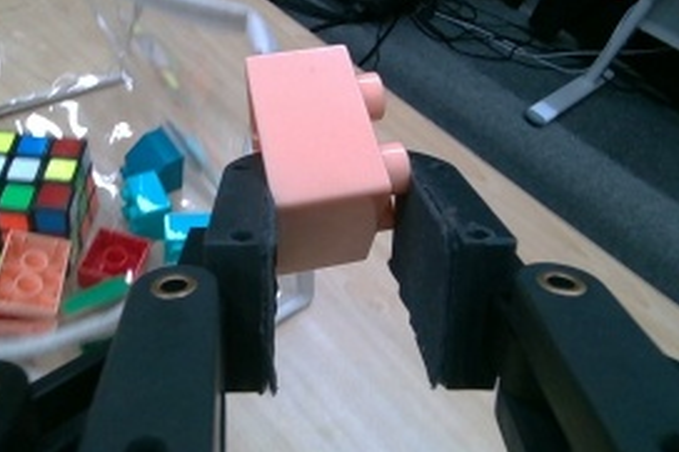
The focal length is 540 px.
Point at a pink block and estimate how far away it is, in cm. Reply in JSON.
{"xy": [338, 176], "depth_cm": 9.2}
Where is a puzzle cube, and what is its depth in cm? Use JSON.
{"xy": [28, 188], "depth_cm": 28.6}
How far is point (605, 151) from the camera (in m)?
1.63
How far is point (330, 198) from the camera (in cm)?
9.0
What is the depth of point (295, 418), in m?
0.29
